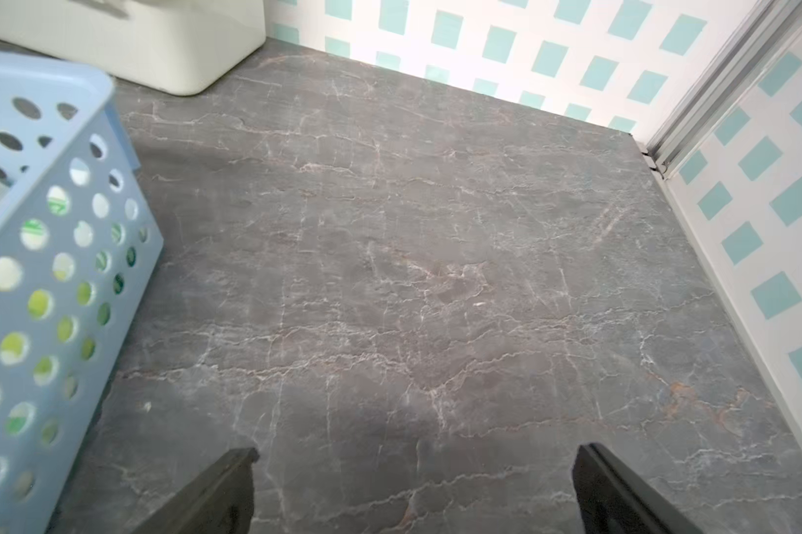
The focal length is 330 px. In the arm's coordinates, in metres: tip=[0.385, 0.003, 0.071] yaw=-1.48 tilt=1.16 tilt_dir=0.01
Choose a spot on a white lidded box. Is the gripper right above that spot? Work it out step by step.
White lidded box: pixel (151, 46)
Where the gripper would land: (389, 507)
Offset right in the image ~ -0.195 m
Offset up in the image ~ 0.258 m
Image right, in the arm's axes = (cos(yaw), sin(yaw)) = (cos(-1.48), sin(-1.48)) = (0.091, -0.996)
Image up, in the arm's axes = (-sin(yaw), cos(yaw)) = (0.996, 0.091)
Move = offset right * image right + offset up * image up = -0.195 * (0.091, -0.996) + 0.258 * (0.996, 0.091) = (0.239, 0.218) m
Target = tip + move = (0.385, 0.003) + (0.239, 0.218) = (0.624, 0.221) m
Distance to move = sqrt(0.239**2 + 0.218**2) = 0.323 m
Lined up (within 0.02 m)? 0.323 >= 0.02, so no
